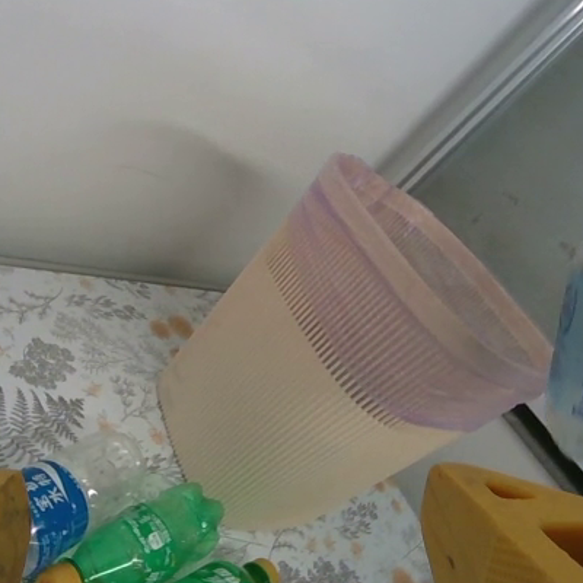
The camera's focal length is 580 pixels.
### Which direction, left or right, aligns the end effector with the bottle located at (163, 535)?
left

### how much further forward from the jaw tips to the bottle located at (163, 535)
22.7 centimetres

